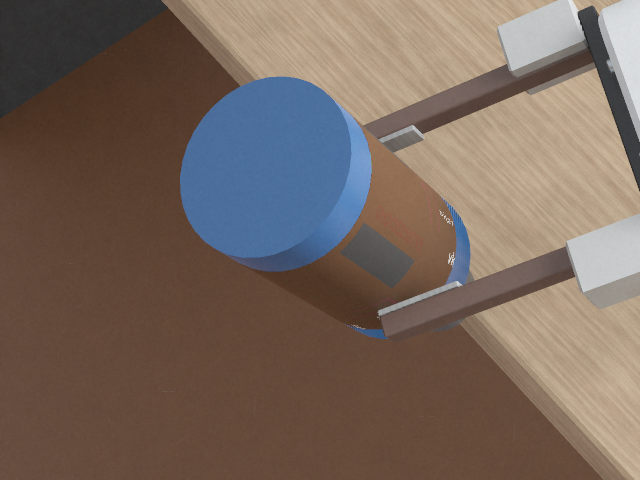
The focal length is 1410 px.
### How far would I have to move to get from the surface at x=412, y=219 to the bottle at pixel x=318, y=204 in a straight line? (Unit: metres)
0.051 m.

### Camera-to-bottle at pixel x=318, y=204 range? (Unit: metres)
0.408 m.

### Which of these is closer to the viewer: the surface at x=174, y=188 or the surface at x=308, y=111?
The surface at x=308, y=111.

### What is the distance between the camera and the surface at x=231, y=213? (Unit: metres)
0.420 m.

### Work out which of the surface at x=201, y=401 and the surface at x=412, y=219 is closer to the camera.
The surface at x=412, y=219.

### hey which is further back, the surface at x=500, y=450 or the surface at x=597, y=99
The surface at x=500, y=450.

